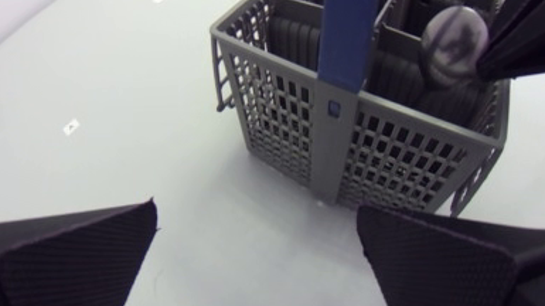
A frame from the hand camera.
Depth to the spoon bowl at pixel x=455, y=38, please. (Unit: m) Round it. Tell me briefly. 0.11 m.
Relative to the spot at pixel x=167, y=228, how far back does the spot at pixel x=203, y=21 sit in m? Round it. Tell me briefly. Just about 0.13 m.
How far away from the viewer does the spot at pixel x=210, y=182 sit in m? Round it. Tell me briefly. Around 0.24 m.
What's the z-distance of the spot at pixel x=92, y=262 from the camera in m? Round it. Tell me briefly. I'd estimate 0.06 m.
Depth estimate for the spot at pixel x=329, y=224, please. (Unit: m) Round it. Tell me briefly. Estimated at 0.22 m.
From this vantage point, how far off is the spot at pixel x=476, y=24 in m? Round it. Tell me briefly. The camera is 0.10 m from the spot at pixel x=476, y=24.
